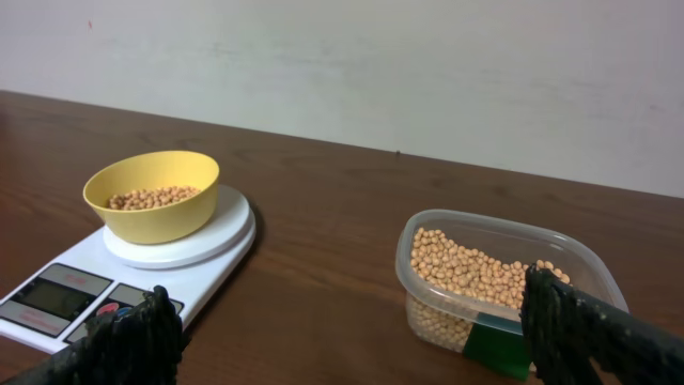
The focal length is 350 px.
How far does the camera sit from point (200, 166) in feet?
1.215

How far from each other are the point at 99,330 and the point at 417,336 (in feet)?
0.880

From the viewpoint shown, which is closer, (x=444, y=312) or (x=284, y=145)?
(x=444, y=312)

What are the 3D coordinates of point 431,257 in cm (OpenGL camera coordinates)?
(7.7, -5.6, -29.0)

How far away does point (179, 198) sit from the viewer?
35.9 cm

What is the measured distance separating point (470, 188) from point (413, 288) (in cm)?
31.8

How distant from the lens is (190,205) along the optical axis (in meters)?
0.308

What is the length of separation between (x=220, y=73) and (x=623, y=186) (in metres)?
0.708

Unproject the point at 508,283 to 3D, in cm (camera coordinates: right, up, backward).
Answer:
(14.7, -8.1, -30.0)

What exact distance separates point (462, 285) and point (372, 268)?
4.29 inches

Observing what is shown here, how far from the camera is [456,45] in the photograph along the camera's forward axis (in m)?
0.514

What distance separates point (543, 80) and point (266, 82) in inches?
17.61

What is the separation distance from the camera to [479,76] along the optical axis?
525 mm

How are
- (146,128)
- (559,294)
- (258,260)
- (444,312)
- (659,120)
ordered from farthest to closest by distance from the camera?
(146,128) > (659,120) > (258,260) > (444,312) > (559,294)

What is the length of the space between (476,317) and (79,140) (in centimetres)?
67.2

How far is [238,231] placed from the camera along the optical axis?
0.345 m

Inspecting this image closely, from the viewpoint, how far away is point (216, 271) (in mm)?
314

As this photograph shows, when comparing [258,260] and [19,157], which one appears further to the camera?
[19,157]

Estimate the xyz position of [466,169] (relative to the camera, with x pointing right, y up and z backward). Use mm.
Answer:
(214, 36, -579)

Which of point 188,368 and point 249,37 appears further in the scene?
point 249,37

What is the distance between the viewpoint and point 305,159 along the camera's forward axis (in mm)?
575

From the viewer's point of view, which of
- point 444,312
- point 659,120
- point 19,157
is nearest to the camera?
point 444,312

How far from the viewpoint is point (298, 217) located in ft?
1.423
